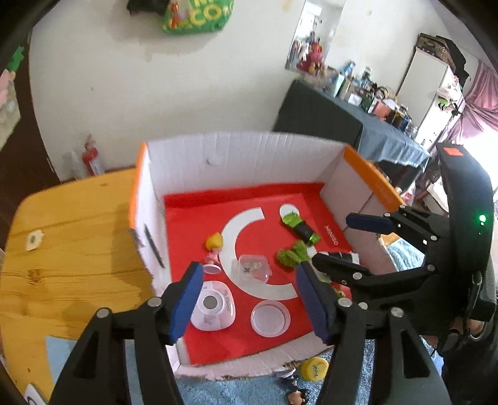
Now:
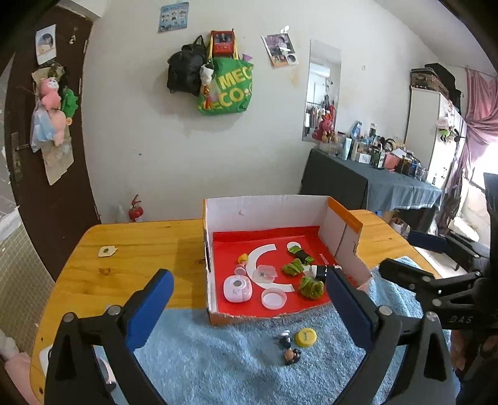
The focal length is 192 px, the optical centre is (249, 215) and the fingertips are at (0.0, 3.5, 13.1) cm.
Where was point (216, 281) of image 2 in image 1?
[173, 280]
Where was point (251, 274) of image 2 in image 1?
[229, 269]
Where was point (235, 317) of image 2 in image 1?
[216, 369]
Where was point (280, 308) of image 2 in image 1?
[281, 333]
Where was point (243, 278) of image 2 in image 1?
[219, 289]
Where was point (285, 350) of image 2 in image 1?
[288, 391]
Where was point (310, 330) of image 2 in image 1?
[322, 360]
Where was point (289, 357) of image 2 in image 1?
[297, 403]
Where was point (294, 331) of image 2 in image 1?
[301, 362]
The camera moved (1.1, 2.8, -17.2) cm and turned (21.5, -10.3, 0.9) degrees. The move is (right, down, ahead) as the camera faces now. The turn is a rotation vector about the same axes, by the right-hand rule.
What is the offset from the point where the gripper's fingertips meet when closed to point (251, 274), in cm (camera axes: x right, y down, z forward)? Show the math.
Same point in image 1: (229, 269)
Lens distortion: small
With the camera's turn undone = (229, 269) rotated by (-21.5, 10.3, -0.9) degrees = (265, 361)
Shift in y = 361 - 274 = 87 px
Pixels from centre = 361 - 215 = 146 px
Depth = (focal length * move down - pixels from centre * move ahead) / shift = (192 * 2.8 - 146 * (-17.2)) / 87 = (537.6 - (-2511.2)) / 87 = 3048.8 / 87 = 35.0 cm
Right of the camera ~ 0.3 cm
Down from the camera ~ 11.0 cm
Offset = (right, down, depth) - fingertips = (0.3, 11.0, 35.0) - (0.0, 3.5, 13.1) = (0.3, 7.5, 21.9) cm
Between the fingers? no
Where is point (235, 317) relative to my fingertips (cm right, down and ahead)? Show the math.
Same point in image 1: (216, 369)
Lens distortion: too large to triangulate
Depth ~ 23.3 cm
Right of the camera ~ -1.9 cm
Down from the camera ~ 13.7 cm
Offset = (right, down, depth) - fingertips = (-1.9, 13.7, 23.3) - (0.0, 3.5, 13.1) = (-1.9, 10.2, 10.2) cm
Between the fingers? no
